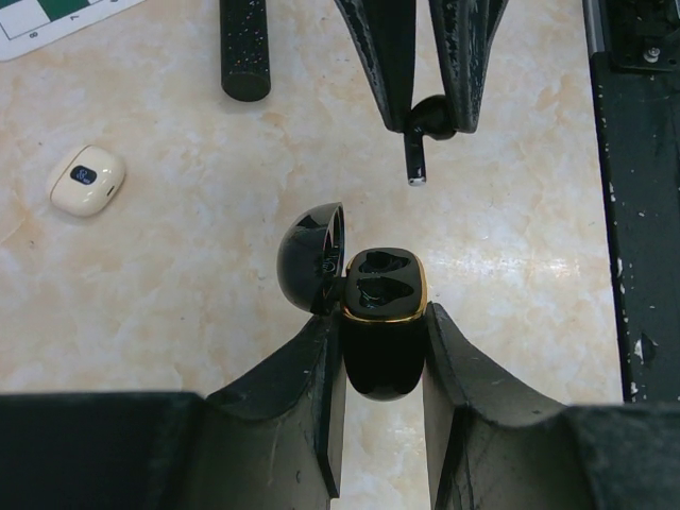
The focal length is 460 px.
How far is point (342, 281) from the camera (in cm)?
12.5
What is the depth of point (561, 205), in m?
0.370
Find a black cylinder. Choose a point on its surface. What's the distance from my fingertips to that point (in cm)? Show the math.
Where the fingertips would meet: pixel (383, 314), depth ~ 14.9 cm
Black cylinder: pixel (242, 39), depth ~ 36.8 cm
Forward = object depth - fingertip depth = 36.8 - 14.9 = 21.9 cm
Right of the fingertips ~ -11.3 cm
Down from the fingertips ~ -19.3 cm
Straight-line distance = sqrt(forward**2 + right**2 + down**2) = sqrt(21.9**2 + (-11.3)**2 + (-19.3)**2) = 31.3 cm
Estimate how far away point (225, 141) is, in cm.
37.4
